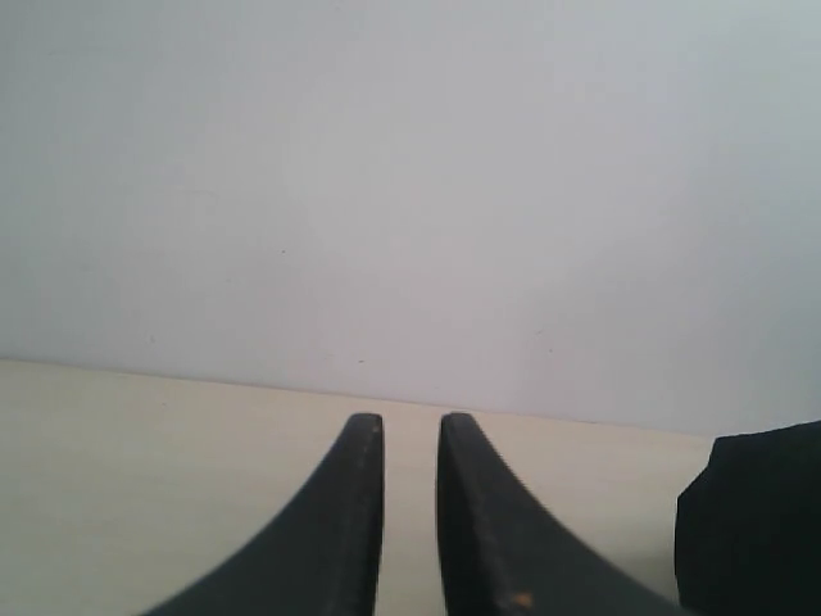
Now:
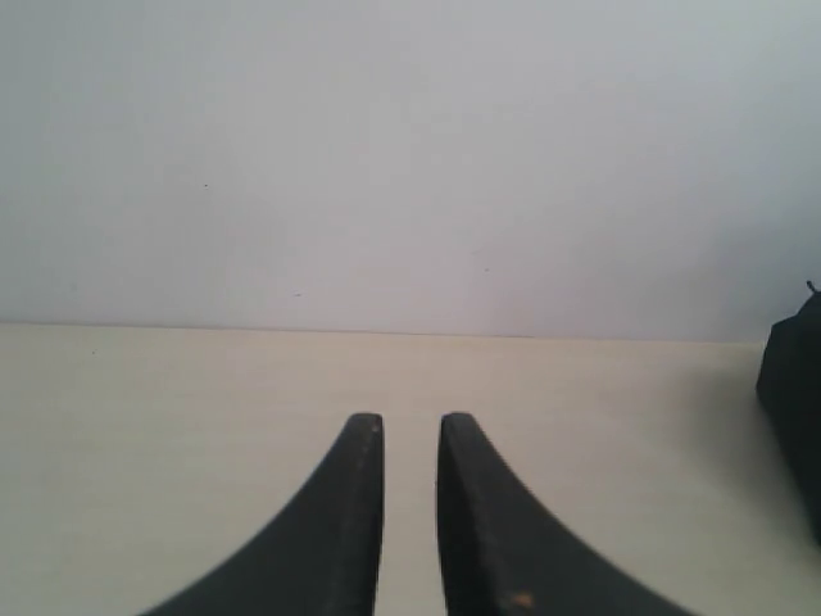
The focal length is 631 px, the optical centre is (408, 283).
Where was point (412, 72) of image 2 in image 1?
[492, 157]
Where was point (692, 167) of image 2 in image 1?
[773, 264]
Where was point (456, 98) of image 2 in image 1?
[533, 183]
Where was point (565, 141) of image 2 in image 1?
[641, 230]
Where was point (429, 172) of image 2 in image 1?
[502, 252]
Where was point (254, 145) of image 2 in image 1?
[337, 217]
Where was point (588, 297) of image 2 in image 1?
[658, 388]
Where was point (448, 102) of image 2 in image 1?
[525, 186]
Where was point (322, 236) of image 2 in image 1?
[393, 307]
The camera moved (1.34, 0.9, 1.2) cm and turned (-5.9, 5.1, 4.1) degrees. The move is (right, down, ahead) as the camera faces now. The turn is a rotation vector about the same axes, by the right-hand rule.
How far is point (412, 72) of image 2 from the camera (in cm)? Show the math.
Match in image 1: (492, 157)
Lens distortion: small
Without the rotation = (492, 157) rotated by (5.9, -5.1, -4.1) degrees = (425, 85)
Disparity in x = 425 - 412 = 13 px
Pixels from centre = 425 - 408 = 17 px
Depth = (focal length * move right - pixels from centre * move ahead) / disparity = (631 * 1.34 - 17 * 1.2) / 13 = (845.54 - 20.4) / 13 = 825.14 / 13 = 63.5 cm
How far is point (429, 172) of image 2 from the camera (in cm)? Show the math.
Match in image 1: (502, 252)
Lens distortion: small
Without the rotation = (502, 252) rotated by (5.9, -5.1, -4.1) degrees = (441, 182)
Disparity in x = 441 - 429 = 12 px
Pixels from centre = 441 - 408 = 33 px
Depth = (focal length * move right - pixels from centre * move ahead) / disparity = (631 * 1.34 - 33 * 1.2) / 12 = (845.54 - 39.6) / 12 = 805.94 / 12 = 67.2 cm
